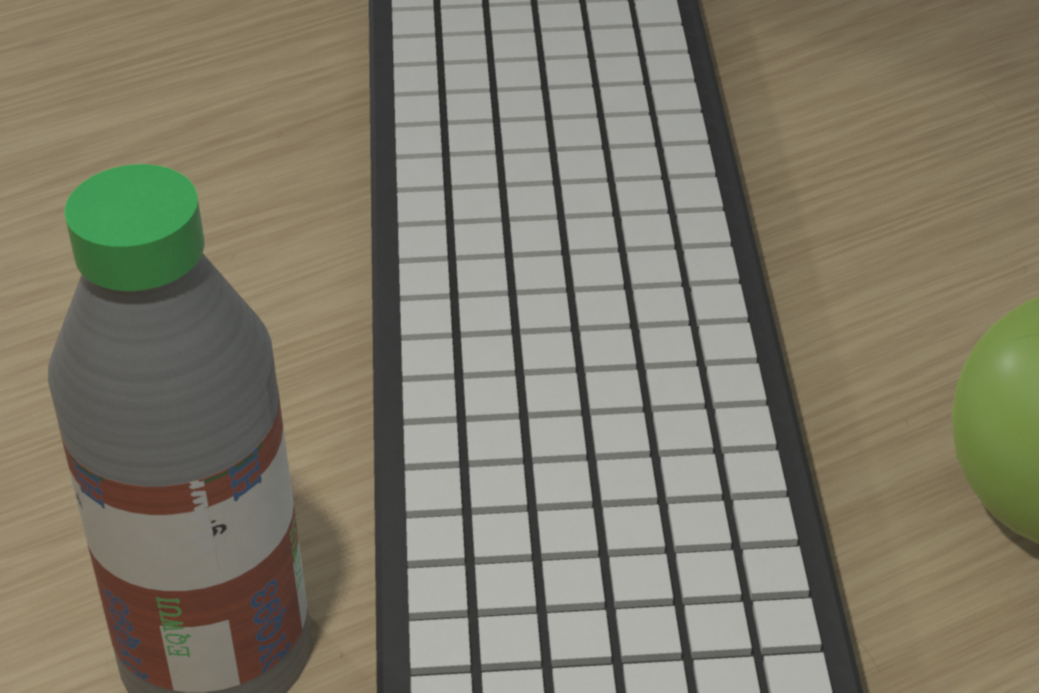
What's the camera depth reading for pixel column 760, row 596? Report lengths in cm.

roughly 54.0 cm

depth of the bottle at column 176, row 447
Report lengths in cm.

roughly 45.6 cm

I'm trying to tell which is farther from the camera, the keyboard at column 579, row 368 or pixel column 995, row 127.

pixel column 995, row 127

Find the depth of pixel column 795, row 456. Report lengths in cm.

roughly 58.1 cm

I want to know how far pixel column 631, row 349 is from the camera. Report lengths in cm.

roughly 61.2 cm

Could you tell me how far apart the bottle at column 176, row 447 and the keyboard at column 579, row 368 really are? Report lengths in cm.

roughly 18.4 cm

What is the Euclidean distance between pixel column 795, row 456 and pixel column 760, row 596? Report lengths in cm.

roughly 5.7 cm

